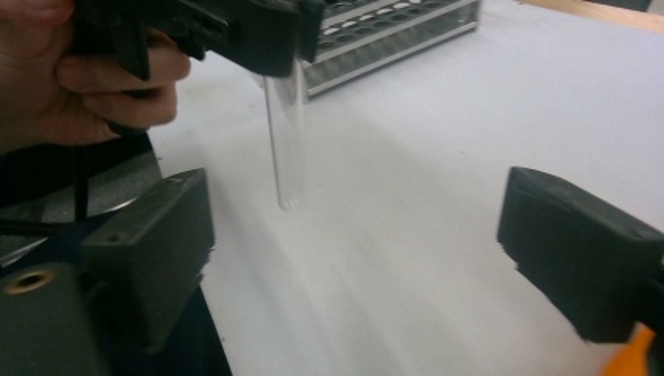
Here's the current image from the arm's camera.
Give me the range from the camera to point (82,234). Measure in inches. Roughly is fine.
12 in, roughly.
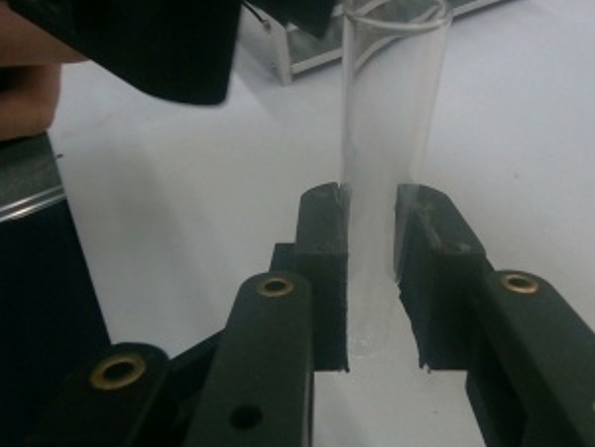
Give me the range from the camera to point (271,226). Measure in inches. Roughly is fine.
9 in, roughly.
